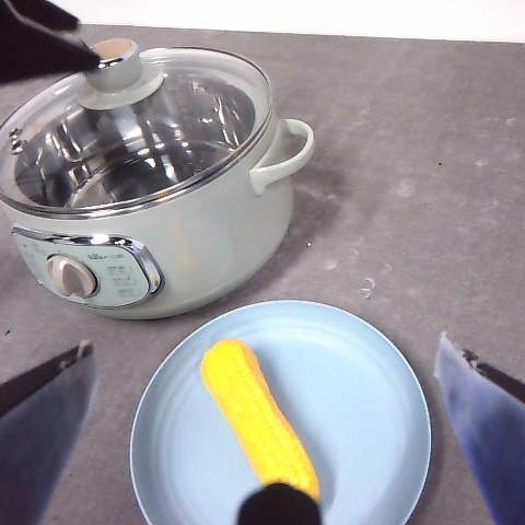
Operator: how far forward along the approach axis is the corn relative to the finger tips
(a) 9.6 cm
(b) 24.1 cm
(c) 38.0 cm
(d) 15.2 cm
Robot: (d) 15.2 cm
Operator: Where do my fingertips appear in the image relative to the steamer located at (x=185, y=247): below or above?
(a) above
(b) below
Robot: (b) below
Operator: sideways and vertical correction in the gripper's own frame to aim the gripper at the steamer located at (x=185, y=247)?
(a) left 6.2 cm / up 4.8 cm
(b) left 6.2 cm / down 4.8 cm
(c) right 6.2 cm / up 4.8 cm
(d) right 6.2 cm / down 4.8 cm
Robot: (b) left 6.2 cm / down 4.8 cm
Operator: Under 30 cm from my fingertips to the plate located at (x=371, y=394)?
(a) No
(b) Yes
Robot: (b) Yes
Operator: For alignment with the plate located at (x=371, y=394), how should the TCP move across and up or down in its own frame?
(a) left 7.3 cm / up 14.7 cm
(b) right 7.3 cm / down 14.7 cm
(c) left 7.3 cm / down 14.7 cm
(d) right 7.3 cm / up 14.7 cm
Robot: (b) right 7.3 cm / down 14.7 cm
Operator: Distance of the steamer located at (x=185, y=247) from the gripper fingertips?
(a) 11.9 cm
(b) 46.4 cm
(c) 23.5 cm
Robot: (c) 23.5 cm
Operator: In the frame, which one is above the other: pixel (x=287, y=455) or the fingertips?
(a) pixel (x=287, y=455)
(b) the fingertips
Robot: (b) the fingertips
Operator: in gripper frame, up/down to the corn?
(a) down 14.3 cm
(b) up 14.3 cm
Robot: (a) down 14.3 cm
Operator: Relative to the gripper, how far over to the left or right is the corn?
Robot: left 0.9 cm
